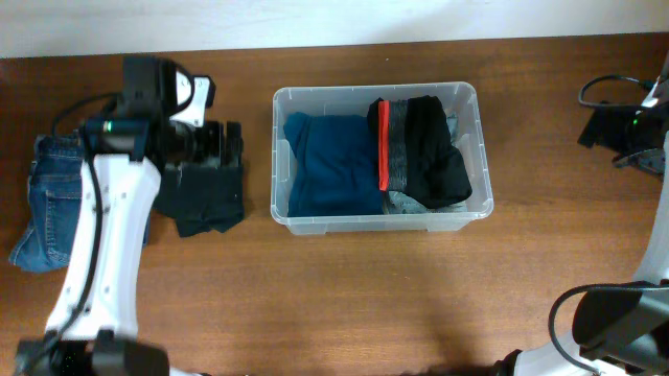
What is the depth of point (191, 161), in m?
0.651
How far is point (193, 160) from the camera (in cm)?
65.4
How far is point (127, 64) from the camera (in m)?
0.541
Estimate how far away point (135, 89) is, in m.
0.543
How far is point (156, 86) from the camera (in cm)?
54.9
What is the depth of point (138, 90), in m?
0.543
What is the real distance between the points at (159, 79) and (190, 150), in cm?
10.4
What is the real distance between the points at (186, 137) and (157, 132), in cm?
11.4
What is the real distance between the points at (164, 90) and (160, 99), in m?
0.028
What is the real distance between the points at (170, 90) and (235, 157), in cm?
14.1
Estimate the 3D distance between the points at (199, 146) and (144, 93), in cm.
12.1
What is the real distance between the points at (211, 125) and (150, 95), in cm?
12.6
